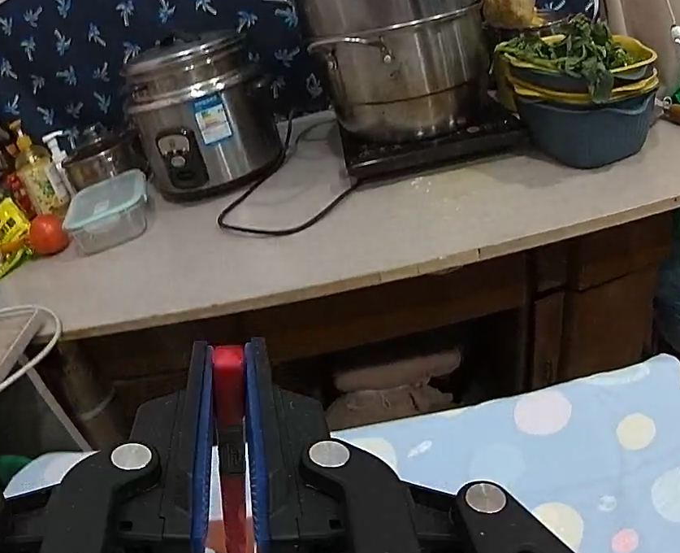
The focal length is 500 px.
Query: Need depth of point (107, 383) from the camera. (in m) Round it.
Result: 0.81 meters
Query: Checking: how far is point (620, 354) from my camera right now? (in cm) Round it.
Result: 83 centimeters
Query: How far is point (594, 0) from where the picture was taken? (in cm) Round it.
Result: 80 centimeters
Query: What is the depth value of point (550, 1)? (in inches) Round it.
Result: 32 inches
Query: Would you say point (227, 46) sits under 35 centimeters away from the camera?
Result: no
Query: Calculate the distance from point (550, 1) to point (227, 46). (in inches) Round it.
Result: 25 inches
